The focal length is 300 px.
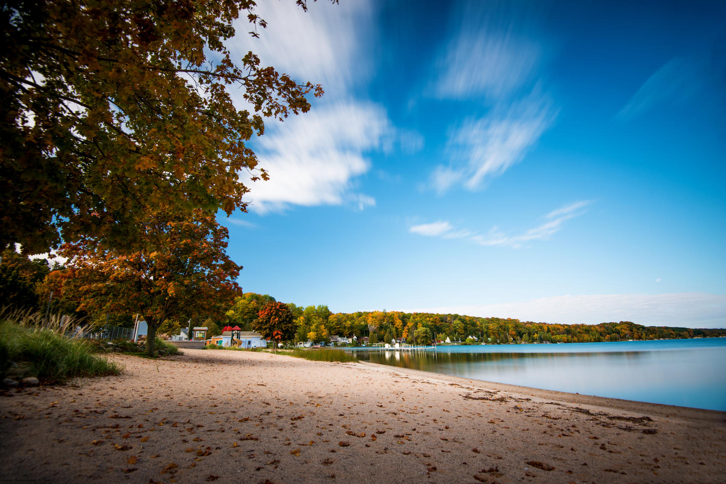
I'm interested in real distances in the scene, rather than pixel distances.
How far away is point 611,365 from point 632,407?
28883mm

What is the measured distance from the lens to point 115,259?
48.1 ft

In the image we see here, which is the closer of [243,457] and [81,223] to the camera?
[243,457]

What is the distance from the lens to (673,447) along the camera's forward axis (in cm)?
565

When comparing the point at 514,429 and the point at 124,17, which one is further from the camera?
the point at 514,429

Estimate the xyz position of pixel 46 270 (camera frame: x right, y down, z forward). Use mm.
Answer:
(-33486, 3063, 31703)

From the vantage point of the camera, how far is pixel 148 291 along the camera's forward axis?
15.8 metres

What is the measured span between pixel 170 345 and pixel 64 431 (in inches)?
841

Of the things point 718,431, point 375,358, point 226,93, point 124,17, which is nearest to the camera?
point 124,17

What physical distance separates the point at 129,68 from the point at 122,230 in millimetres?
2652

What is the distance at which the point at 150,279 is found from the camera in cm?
1583

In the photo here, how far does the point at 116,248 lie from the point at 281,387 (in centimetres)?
672

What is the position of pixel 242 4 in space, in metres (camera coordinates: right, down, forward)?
(-1.75, -3.44, 4.35)

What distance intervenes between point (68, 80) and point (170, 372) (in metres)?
10.5

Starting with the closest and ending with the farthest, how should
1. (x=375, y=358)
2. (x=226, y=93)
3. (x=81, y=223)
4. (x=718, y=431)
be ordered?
(x=81, y=223) → (x=226, y=93) → (x=718, y=431) → (x=375, y=358)

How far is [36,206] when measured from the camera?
4020mm

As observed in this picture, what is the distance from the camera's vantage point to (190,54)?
4.76 metres

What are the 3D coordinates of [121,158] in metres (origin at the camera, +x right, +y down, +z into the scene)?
(-3.26, -1.12, 4.04)

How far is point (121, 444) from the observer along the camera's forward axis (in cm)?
376

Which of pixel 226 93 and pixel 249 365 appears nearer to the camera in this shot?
pixel 226 93

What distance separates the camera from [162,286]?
14.8m

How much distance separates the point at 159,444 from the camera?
3.88m

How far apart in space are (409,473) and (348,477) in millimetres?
751
